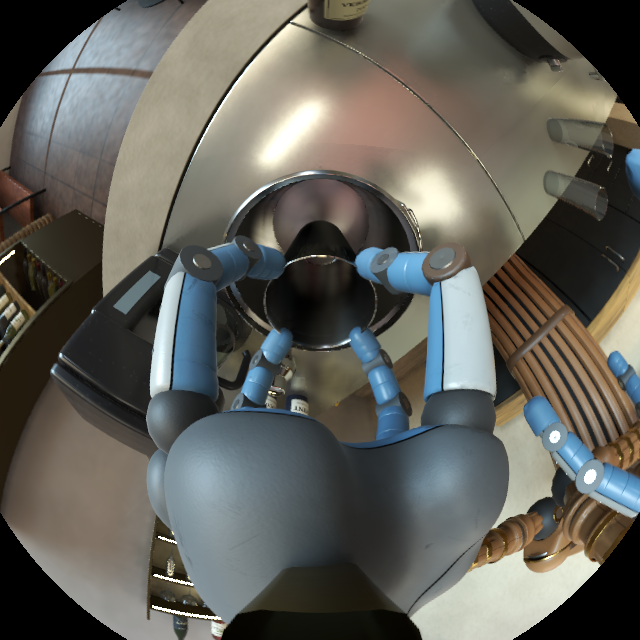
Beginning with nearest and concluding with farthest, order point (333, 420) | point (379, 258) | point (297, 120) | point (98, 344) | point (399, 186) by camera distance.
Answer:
point (379, 258) → point (98, 344) → point (297, 120) → point (399, 186) → point (333, 420)

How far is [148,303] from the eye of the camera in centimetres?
26.2

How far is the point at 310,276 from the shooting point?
26.8 cm

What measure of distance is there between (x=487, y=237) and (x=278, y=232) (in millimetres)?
400

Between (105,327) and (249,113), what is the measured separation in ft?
1.173

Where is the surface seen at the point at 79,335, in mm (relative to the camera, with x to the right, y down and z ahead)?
(-292, 19, 160)

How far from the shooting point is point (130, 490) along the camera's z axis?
0.644m

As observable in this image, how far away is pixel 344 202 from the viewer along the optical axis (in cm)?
31.6

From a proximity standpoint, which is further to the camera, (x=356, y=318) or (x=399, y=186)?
(x=399, y=186)

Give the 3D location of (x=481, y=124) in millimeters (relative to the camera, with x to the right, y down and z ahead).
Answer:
(271, -328, 202)

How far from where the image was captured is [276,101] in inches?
8.34

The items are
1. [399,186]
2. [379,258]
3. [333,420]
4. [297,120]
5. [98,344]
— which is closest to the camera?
[379,258]

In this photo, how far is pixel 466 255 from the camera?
7.2cm

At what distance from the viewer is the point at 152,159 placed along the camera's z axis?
0.242m

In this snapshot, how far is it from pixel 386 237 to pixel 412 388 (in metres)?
2.028

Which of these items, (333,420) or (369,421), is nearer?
(333,420)

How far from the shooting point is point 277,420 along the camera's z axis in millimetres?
34

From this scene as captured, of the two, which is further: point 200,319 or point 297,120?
point 297,120

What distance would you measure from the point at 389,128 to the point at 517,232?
33.9 centimetres

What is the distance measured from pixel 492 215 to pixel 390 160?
0.229m

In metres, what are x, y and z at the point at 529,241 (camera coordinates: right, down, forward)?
(1.468, -0.550, 1.020)

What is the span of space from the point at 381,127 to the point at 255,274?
307 millimetres

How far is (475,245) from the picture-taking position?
0.351 meters
